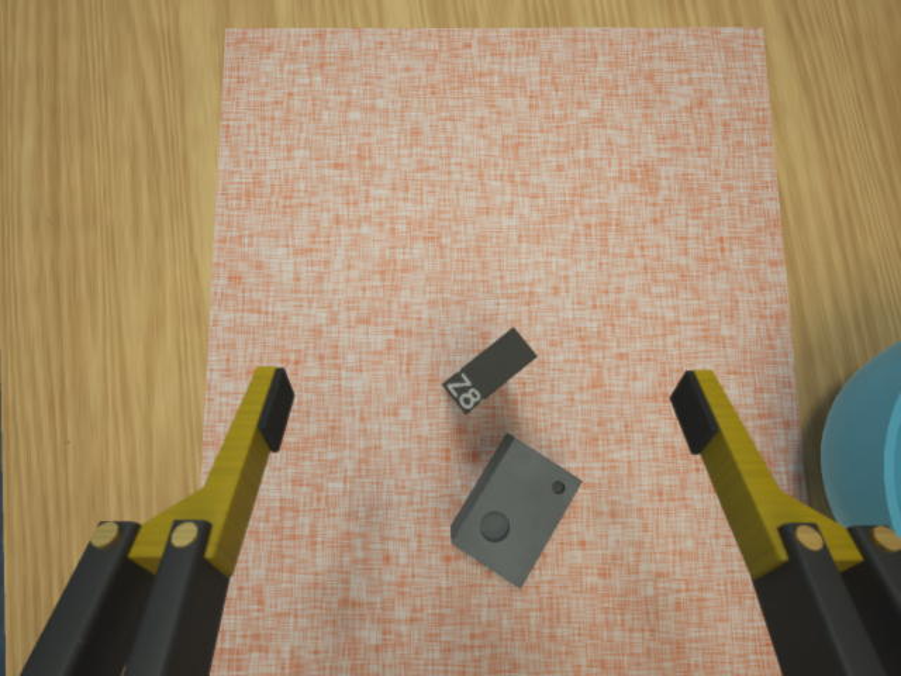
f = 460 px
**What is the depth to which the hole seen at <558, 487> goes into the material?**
roughly 5 millimetres

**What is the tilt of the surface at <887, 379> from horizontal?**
roughly 88°

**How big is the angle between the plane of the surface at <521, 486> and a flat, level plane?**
roughly 0°

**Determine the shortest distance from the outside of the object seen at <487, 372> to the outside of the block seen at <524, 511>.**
roughly 29 millimetres

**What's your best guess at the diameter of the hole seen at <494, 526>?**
roughly 15 millimetres

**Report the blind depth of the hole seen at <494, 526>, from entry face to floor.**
roughly 6 millimetres

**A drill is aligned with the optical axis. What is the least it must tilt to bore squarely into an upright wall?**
roughly 83°

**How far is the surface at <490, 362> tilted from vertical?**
roughly 90°

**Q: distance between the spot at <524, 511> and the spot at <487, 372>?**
roughly 100 millimetres

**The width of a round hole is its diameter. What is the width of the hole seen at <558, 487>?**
roughly 7 millimetres

